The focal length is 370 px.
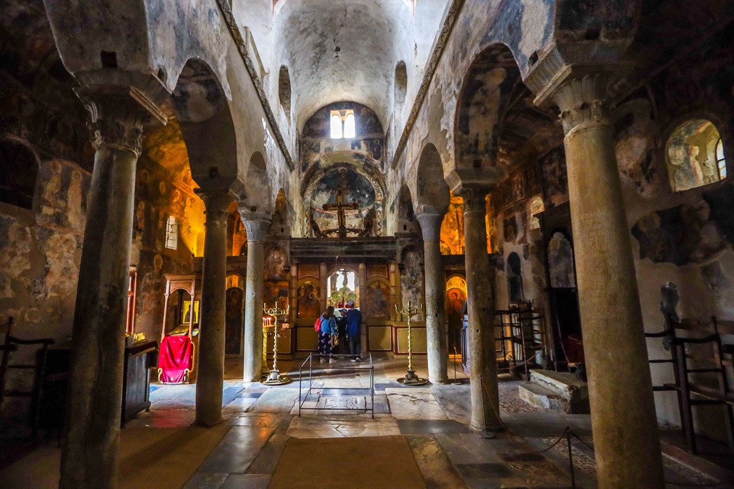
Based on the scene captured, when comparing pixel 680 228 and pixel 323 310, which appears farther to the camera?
pixel 323 310

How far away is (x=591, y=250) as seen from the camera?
10.7 ft

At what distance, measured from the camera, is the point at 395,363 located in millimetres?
11836

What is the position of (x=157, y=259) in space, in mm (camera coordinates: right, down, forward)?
(-6421, 450, 11422)

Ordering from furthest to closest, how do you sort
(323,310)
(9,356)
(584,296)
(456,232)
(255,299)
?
(456,232), (323,310), (255,299), (9,356), (584,296)

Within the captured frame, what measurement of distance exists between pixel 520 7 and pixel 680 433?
616 cm

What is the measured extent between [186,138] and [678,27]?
25.7 feet

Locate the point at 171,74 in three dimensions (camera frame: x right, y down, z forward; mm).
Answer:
(-2241, -1954, 4266)

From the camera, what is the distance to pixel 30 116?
6426 millimetres

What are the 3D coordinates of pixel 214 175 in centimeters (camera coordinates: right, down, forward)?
(-274, -123, 668)

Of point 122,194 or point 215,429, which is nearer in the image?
point 122,194

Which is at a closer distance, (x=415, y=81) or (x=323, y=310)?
(x=415, y=81)

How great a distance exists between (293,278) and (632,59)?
1170 centimetres

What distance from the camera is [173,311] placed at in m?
12.2

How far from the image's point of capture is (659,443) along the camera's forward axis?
2.88 metres

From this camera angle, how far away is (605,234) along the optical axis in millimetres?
3215

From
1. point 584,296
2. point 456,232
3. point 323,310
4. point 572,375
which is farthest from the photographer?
point 456,232

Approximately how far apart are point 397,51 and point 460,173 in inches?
335

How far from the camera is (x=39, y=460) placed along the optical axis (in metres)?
4.70

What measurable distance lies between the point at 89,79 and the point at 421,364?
1061cm

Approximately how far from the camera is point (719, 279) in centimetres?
505

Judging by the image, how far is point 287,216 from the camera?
14203mm

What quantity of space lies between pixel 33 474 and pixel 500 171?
7.51 meters
